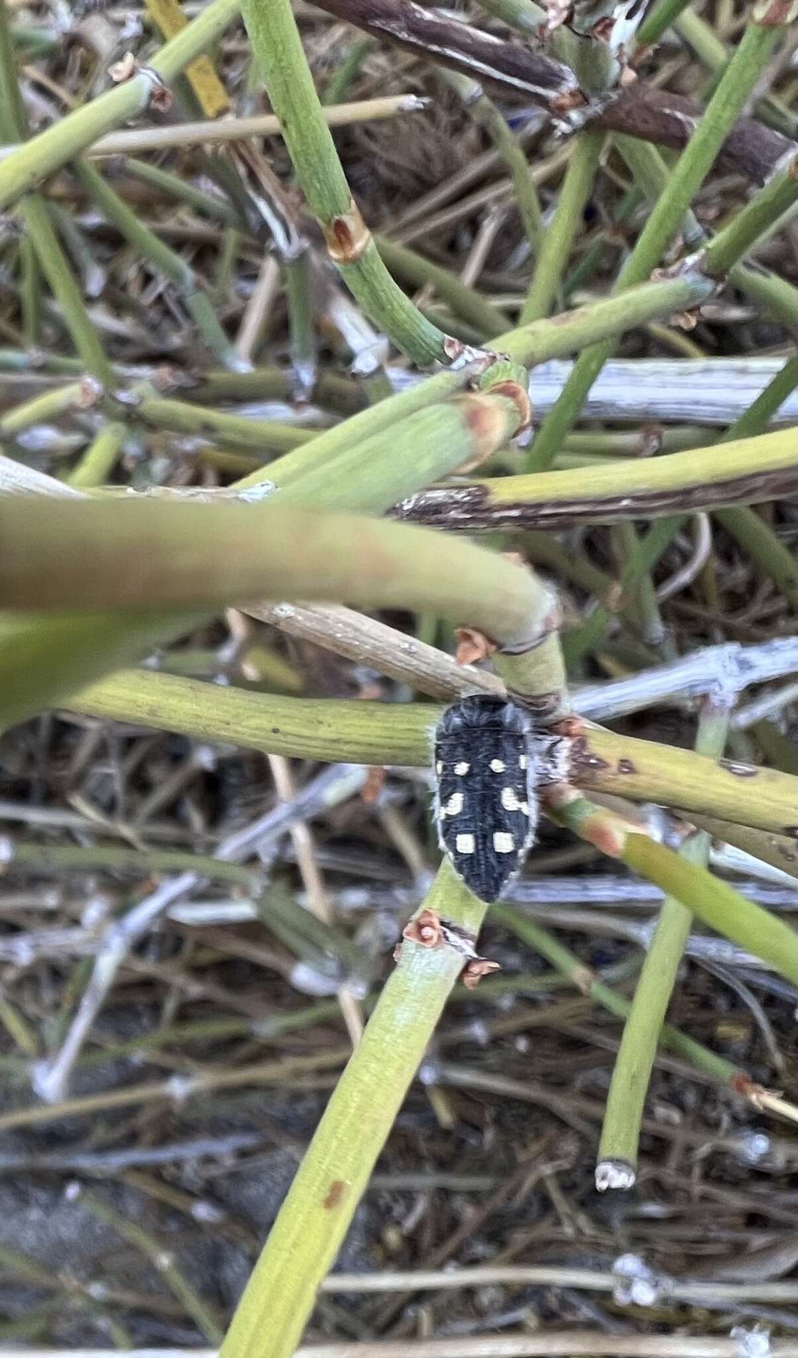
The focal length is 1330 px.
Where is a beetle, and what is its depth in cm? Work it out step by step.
Position in the image: (486, 789)
Endpoints: (483, 694), (489, 900)
Apparent span = √((489 - 483)² + (900 - 694)²) = 206 px
Physical span ≈ 1.1 cm
Depth = focal length · physical span / apparent span = 1330 · 1.1 / 206 = 7.1 cm
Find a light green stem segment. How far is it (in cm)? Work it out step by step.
Position in the image: (656, 986)
Endpoints: (615, 1162), (721, 709)
Apparent span = √((721 - 615)² + (1162 - 709)²) = 465 px
Physical span ≈ 2.7 cm
Depth = focal length · physical span / apparent span = 1330 · 2.7 / 465 = 7.7 cm
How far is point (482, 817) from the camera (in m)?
0.069
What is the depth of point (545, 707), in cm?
6.8
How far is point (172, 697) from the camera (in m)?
0.071
